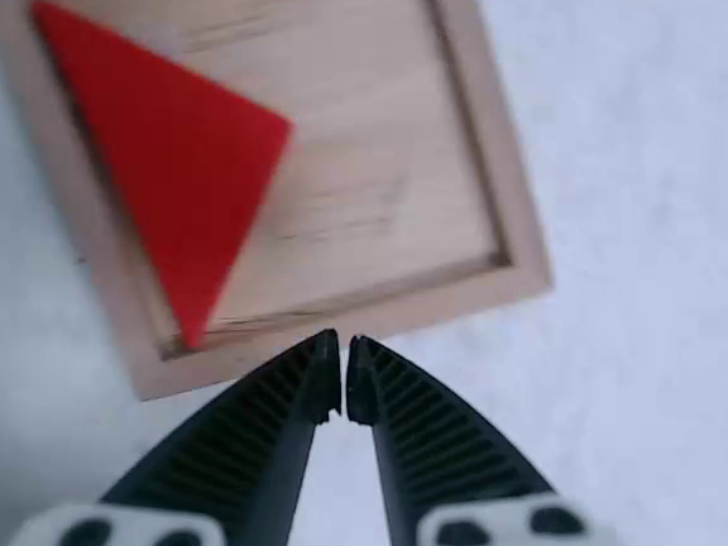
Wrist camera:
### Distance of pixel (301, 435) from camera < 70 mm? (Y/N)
N

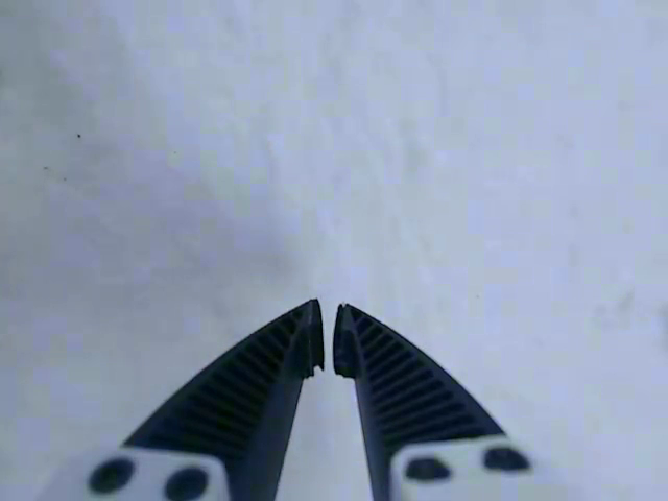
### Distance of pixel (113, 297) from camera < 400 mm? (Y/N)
Y

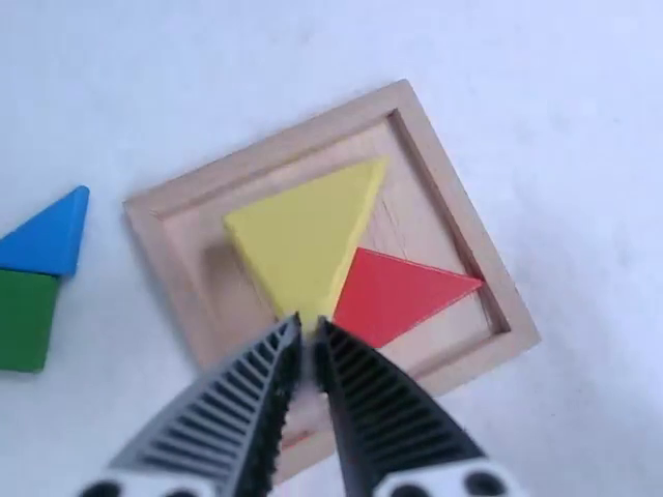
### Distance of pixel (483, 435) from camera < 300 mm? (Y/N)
Y

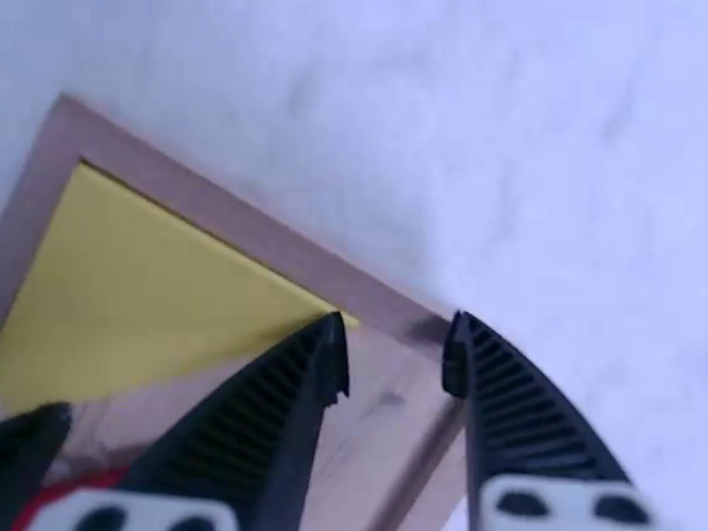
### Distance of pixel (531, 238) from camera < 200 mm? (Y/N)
Y

